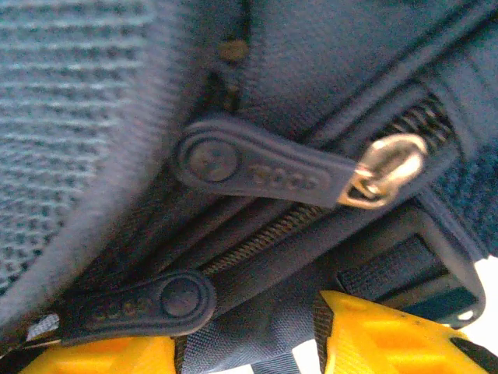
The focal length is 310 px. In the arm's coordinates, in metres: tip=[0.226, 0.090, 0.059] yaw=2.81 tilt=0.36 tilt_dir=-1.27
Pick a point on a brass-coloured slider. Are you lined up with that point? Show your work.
Brass-coloured slider: at (389, 172)
Where the gripper would land: (255, 294)
Offset right in the picture: about 0.035 m
Offset up in the picture: about 0.043 m
Picture right, in the arm's axes = (cos(yaw), sin(yaw)) = (cos(2.81), sin(2.81)) = (-0.946, 0.326)
Picture up, in the arm's axes = (-sin(yaw), cos(yaw)) = (-0.326, -0.946)
Move = offset right * picture right + offset up * picture up = 0.035 * (-0.946, 0.326) + 0.043 * (-0.326, -0.946) = (-0.047, -0.029) m
Target = tip + move = (0.226, 0.090) + (-0.047, -0.029) = (0.179, 0.061) m
Distance to move = sqrt((-0.047)^2 + (-0.029)^2) = 0.055 m
Lined up (within 0.02 m)? 0.055 >= 0.02, so no
